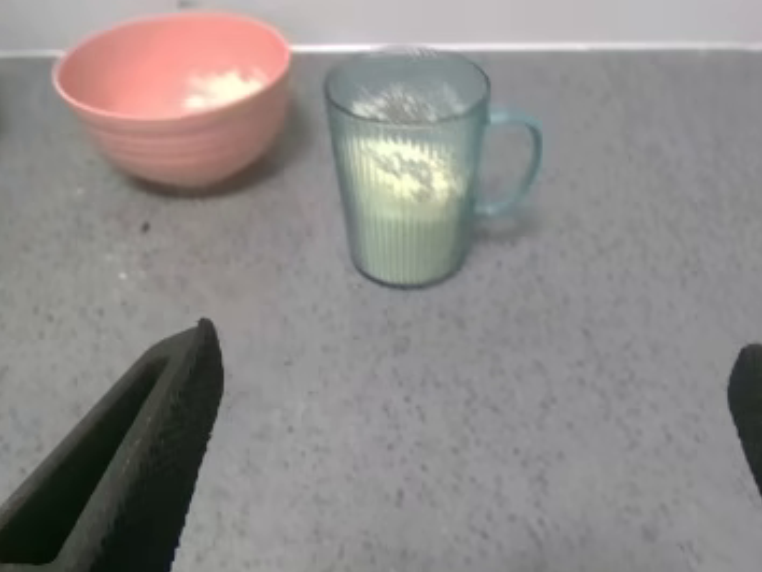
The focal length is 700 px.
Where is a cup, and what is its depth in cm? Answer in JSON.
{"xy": [410, 162], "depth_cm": 34.8}
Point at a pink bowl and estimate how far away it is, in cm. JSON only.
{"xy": [175, 93], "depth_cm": 50.7}
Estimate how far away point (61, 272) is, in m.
0.420
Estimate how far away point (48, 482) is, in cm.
8.3
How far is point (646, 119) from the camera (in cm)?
54.4
